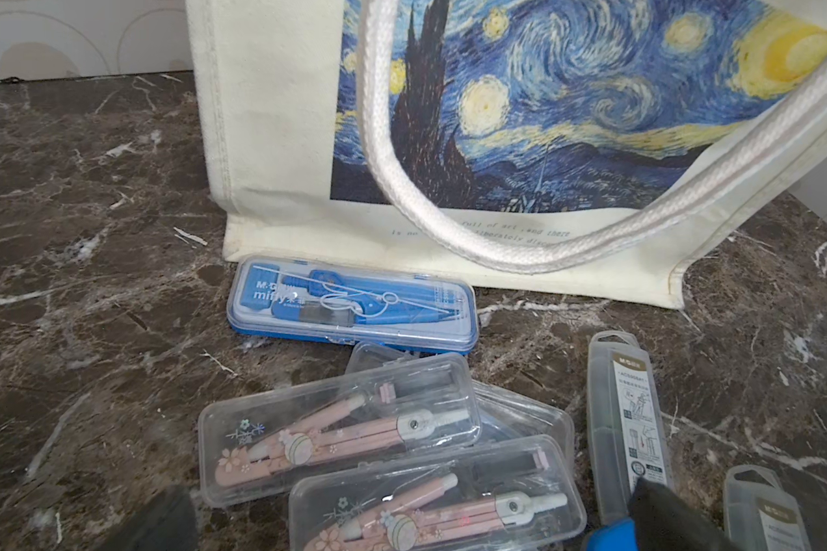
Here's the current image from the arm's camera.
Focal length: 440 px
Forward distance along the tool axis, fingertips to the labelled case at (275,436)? Approx. 9.1 cm.
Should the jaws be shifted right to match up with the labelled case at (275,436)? No.
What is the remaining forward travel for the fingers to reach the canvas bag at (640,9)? Approx. 16.4 cm.
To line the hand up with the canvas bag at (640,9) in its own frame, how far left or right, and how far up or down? 10.4 cm to the right / 9.4 cm up.
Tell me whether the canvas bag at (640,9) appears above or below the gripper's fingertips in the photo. Above.
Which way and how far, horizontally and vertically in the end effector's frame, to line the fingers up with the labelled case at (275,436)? 6.6 cm to the left / 7.9 cm down.
